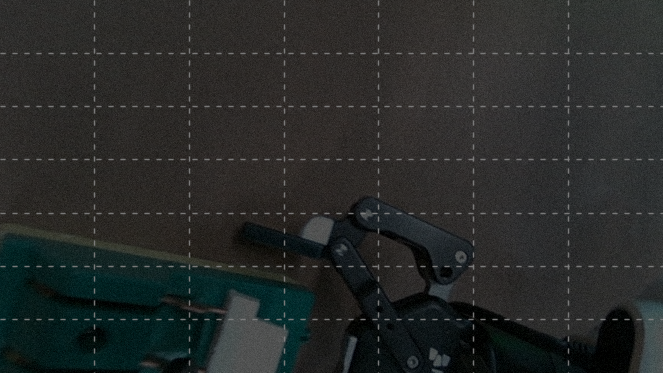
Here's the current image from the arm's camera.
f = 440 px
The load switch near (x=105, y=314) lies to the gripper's left.
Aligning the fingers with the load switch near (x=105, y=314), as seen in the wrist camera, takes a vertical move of 2.7 cm up.
